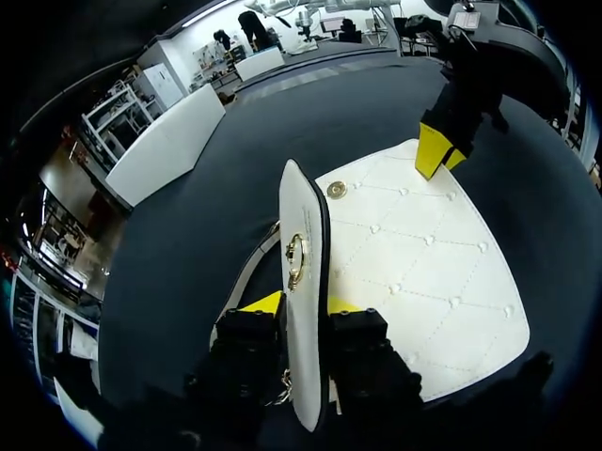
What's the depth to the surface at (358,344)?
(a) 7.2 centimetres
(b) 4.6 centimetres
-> (a)
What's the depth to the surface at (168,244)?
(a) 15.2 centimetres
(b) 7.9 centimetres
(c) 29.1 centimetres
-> (c)
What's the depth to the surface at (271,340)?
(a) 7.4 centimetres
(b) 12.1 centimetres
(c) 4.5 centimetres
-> (a)
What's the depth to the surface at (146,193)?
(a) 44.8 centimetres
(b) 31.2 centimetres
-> (a)
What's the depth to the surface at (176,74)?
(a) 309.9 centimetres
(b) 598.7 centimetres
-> (a)
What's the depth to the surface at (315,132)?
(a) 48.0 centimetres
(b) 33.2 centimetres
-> (b)
